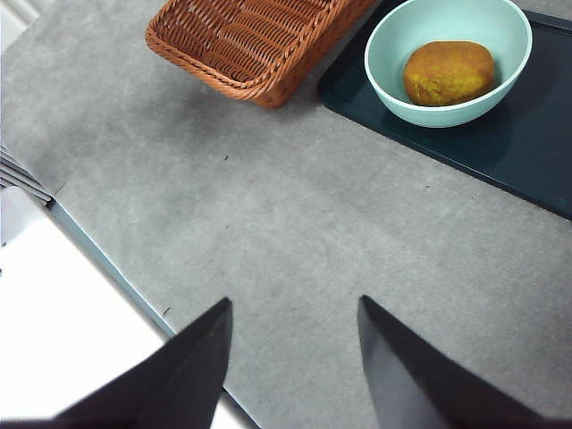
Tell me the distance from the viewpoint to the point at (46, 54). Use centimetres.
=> About 59.3 centimeters from the camera.
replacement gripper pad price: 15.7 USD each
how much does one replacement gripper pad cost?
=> One replacement gripper pad costs 15.7 USD.
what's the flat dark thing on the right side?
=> It's a dark tray.
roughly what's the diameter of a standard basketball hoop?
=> About 45 cm (18 inches)
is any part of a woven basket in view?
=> Yes, part of a brown woven basket is visible at the top.
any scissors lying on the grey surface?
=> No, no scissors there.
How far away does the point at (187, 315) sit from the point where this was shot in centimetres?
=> Looks like 34.9 centimeters.
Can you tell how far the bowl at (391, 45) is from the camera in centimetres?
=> Estimated at 34.8 centimeters.
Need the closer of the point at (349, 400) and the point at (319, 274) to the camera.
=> The point at (349, 400) is closest.
